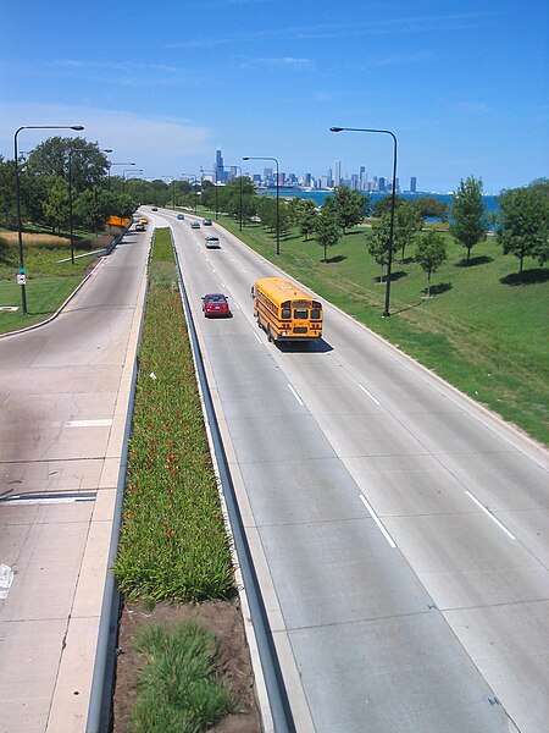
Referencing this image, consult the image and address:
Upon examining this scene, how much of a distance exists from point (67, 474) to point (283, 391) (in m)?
9.08

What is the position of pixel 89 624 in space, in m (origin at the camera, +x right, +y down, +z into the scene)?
(-2.76, 3.85, 10.48)

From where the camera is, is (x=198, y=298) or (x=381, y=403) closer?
(x=381, y=403)

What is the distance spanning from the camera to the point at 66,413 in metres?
21.0

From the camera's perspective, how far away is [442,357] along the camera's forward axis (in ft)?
93.2

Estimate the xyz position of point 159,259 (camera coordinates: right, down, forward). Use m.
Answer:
(-10.14, -9.39, 61.78)

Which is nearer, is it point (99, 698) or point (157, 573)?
point (99, 698)

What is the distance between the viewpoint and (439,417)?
21188mm

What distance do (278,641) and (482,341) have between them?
918 inches

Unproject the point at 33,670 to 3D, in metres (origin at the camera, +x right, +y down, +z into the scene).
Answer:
(-3.24, 4.08, 9.45)

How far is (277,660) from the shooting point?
9.80m

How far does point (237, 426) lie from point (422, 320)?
1911cm

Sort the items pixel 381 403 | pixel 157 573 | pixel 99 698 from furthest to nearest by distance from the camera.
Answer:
pixel 381 403
pixel 157 573
pixel 99 698

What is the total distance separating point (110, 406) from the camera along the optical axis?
21.7m

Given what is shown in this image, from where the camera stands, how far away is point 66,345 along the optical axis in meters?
30.8

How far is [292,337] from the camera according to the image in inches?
1158

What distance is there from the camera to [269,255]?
67.6m

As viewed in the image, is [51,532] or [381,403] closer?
[51,532]

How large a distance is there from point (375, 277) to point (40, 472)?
38.6 meters

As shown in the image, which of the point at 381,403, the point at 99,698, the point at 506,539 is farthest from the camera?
the point at 381,403

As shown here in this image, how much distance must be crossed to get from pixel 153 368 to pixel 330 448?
8.09m

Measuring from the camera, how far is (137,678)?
918cm

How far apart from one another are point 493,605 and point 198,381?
13.1 meters
